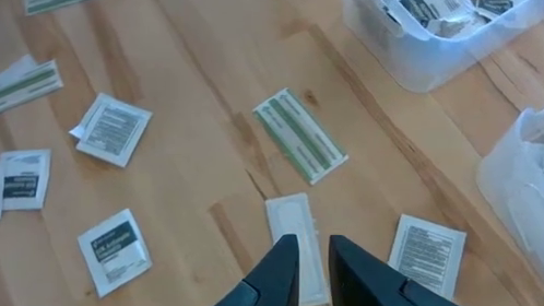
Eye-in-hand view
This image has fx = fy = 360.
In a coordinate system for this image where y increases upward, would the white packet located at x=24, y=164 get a higher y value than the white strip located at x=290, y=215?
yes
If the photo were cut along a vertical line running between the white packet located at x=24, y=164 and the greenish strip located at x=274, y=103, which piece would hold the white packet located at x=24, y=164, the left or right one?
left
Which side edge of the image does the white packet located at x=24, y=164 fail to be nearer to than the white strip located at x=290, y=215, right or left?
right
For a loop over y counting down from height-1 in top-left-origin pixel coordinates, which is reached first, the white strip located at x=290, y=215 or the white packet located at x=24, y=164?
the white strip
